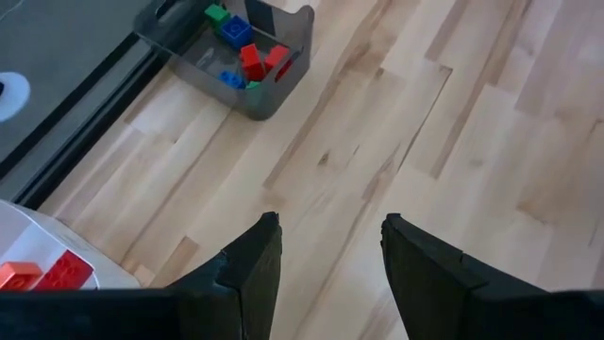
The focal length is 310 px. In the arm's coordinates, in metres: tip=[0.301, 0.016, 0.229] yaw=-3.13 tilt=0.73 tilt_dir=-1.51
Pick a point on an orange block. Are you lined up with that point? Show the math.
Orange block: pixel (20, 273)
Spot straight below the gripper: (324, 273)
Gap right in the picture ≈ -0.320 m
Gap up in the picture ≈ -0.002 m
Picture right, in the arm's axes = (cos(yaw), sin(yaw)) = (cos(-3.13), sin(-3.13)) = (-1.000, -0.012)
Picture up, in the arm's axes = (-sin(yaw), cos(yaw)) = (0.012, -1.000)
Move = gap right × picture right + gap up × picture up = -0.320 × (-1.000, -0.012) + (-0.002) × (0.012, -1.000) = (0.320, 0.006) m
New position = tip + move = (0.301, 0.016) + (0.320, 0.006) = (0.621, 0.022) m
Distance to move = √(0.320² + 0.006²) = 0.320 m
Lined up (within 0.02 m)? 0.320 ≥ 0.02, so no
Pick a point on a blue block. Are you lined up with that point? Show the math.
Blue block: pixel (236, 29)
Spot straight below the gripper: (324, 273)
Gap right in the picture ≈ -0.116 m
Gap up in the picture ≈ 0.322 m
Picture right, in the arm's axes = (cos(yaw), sin(yaw)) = (cos(-3.13), sin(-3.13)) = (-1.000, -0.012)
Picture up, in the arm's axes = (-sin(yaw), cos(yaw)) = (0.012, -1.000)
Move = gap right × picture right + gap up × picture up = -0.116 × (-1.000, -0.012) + 0.322 × (0.012, -1.000) = (0.120, -0.321) m
New position = tip + move = (0.301, 0.016) + (0.120, -0.321) = (0.421, -0.305) m
Distance to move = √(0.120² + (-0.321)²) = 0.343 m
Lined up (within 0.02 m)? 0.343 ≥ 0.02, so no
